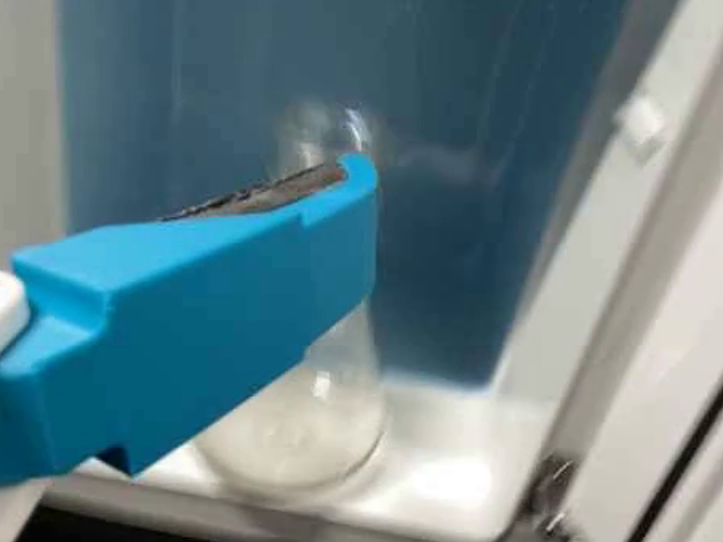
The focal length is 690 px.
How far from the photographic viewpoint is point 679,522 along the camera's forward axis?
18.9 centimetres

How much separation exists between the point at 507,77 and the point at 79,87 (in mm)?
214

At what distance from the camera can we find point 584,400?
226mm

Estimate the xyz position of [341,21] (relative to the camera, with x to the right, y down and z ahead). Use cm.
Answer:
(-1.0, -13.1, 37.4)

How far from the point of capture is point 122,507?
0.909ft

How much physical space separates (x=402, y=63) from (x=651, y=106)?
0.656 feet

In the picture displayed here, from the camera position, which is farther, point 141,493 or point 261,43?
point 261,43

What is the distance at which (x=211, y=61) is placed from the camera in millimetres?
388

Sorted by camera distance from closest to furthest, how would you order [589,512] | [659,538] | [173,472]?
[659,538]
[589,512]
[173,472]

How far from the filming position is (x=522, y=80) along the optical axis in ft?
1.241

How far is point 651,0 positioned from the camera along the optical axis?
220 millimetres

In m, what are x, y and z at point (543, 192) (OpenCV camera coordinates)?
(0.080, -0.035, 0.307)

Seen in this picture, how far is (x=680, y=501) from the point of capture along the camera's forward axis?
18.8 cm

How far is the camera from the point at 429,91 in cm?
38.7

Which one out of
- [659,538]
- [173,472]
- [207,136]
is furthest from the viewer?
[207,136]

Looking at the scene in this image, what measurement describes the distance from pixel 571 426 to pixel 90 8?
0.250m

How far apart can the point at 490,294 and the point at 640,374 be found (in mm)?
179

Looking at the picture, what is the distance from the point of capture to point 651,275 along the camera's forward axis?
0.653 feet

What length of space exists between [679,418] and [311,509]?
0.465 feet

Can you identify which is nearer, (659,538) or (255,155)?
(659,538)

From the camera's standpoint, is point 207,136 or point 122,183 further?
point 207,136

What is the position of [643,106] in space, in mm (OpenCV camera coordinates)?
(84, -49, 208)

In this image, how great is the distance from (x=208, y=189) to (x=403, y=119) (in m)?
0.125
